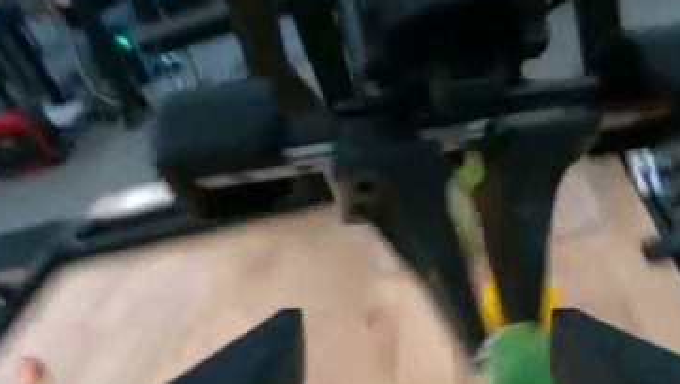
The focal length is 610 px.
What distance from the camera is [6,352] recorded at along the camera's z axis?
710 millimetres

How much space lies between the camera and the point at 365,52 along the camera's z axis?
0.200 m

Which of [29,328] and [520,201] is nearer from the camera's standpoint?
[520,201]

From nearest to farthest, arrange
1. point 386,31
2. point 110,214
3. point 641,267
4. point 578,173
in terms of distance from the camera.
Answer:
point 386,31, point 641,267, point 578,173, point 110,214

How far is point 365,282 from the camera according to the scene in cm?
60.2

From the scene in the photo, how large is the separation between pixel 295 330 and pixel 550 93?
0.139m

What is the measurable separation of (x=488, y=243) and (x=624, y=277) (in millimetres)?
353

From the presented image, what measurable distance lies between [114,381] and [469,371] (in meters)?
0.351

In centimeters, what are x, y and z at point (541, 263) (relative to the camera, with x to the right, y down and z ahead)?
(6.3, 2.2, 18.6)

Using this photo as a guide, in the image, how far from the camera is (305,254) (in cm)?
68.5

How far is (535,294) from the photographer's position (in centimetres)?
18.4

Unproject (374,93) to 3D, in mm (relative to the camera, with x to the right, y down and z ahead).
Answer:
(12, -31, 199)

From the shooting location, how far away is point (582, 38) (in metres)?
0.608

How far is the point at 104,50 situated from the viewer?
14.108 feet

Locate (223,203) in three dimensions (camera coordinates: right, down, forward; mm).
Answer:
(-41, 4, 221)

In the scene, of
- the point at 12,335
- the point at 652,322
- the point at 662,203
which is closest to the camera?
the point at 652,322

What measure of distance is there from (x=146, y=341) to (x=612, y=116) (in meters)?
0.551

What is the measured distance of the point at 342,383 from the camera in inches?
19.45

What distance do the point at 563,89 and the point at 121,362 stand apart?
0.551 m

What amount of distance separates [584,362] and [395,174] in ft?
0.320

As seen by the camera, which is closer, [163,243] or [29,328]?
[29,328]

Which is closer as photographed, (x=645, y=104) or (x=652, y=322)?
(x=645, y=104)

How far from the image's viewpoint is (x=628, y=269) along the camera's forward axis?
50.1cm
